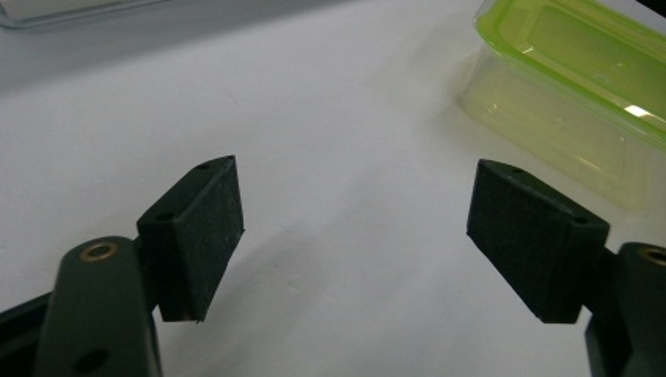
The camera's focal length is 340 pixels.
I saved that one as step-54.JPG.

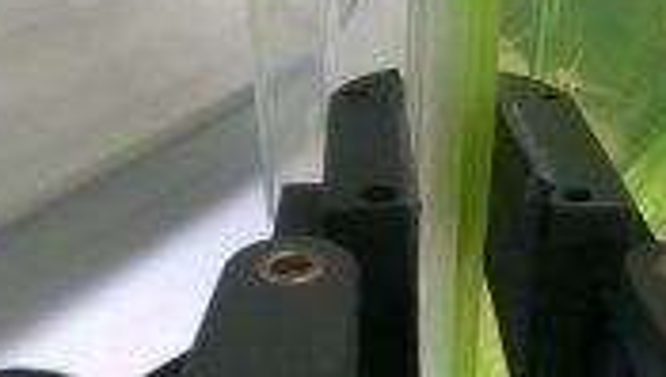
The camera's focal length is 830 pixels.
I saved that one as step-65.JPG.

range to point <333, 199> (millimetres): 84
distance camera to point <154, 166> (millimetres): 360
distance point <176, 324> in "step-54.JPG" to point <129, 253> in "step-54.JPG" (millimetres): 55
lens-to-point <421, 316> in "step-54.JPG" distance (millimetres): 133
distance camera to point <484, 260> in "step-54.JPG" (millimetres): 155
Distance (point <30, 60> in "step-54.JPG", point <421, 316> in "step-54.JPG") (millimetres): 207
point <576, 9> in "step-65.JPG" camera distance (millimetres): 179
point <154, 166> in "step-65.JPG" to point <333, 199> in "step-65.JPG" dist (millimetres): 286
